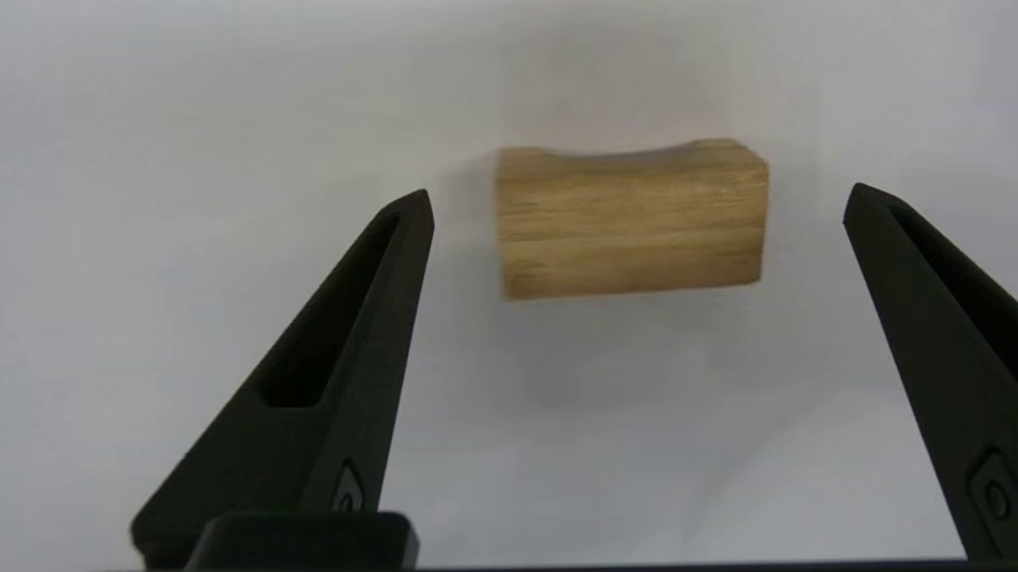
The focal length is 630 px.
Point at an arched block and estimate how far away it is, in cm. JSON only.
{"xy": [632, 220], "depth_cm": 12.7}
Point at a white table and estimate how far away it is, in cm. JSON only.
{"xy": [165, 73], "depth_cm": 13.9}
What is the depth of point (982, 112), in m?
0.160
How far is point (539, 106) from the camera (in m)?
0.149
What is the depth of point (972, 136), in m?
0.162
